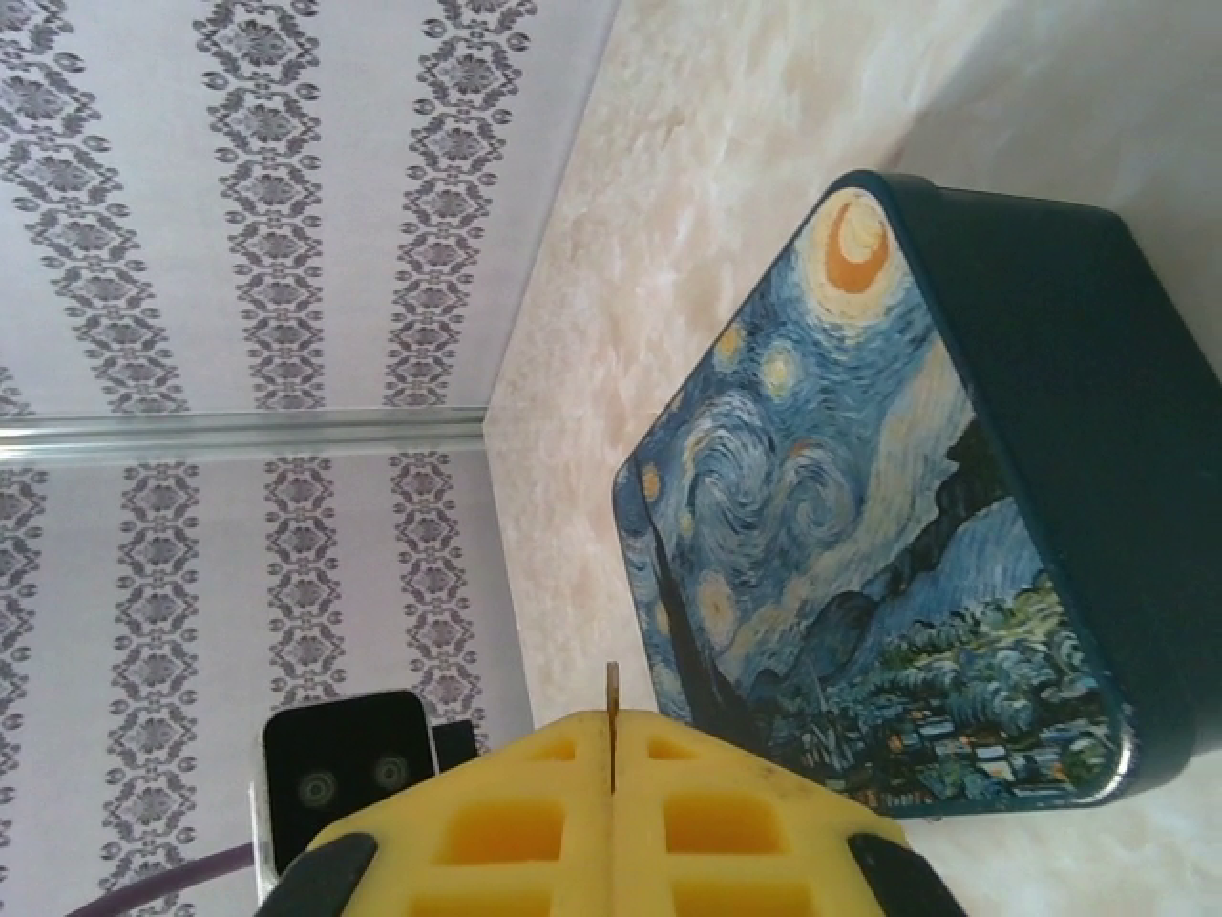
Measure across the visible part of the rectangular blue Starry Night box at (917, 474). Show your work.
Actual size ≈ 13.0 cm
Endpoints: (917, 180), (917, 814)
Size in pixels = 814 - 180 = 634 px
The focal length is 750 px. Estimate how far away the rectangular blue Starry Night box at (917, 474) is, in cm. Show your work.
Distance = focal length × actual size / size in pixels = 750 × 13.0 / 634 = 15.4 cm
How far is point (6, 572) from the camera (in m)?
0.703
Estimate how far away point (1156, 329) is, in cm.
16.3
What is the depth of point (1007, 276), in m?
0.152
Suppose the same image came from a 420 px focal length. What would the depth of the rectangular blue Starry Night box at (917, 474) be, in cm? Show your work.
Distance = focal length × actual size / size in pixels = 420 × 13.0 / 634 = 8.6 cm
